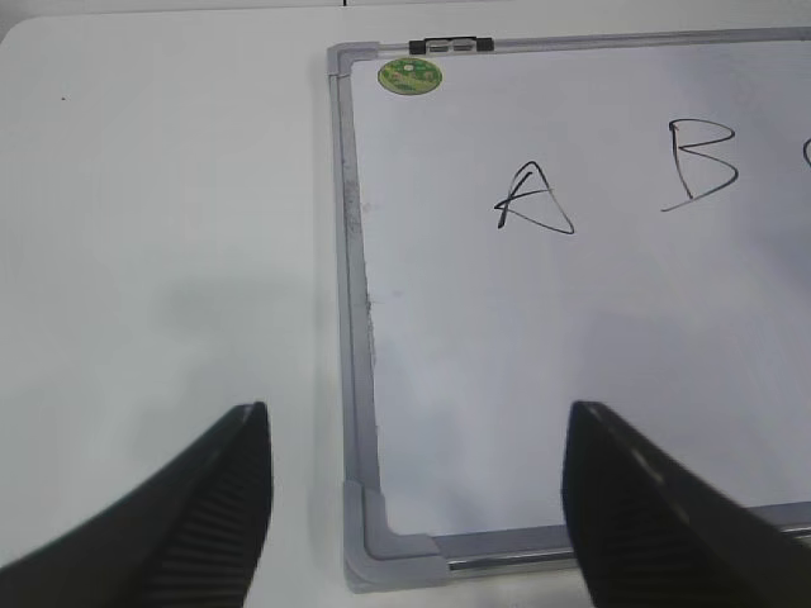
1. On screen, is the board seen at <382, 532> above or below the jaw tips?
below
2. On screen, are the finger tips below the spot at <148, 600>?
no
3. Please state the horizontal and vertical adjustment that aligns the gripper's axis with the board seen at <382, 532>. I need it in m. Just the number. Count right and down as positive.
[-0.013, 0.118]
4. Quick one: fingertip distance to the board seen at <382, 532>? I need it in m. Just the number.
0.159
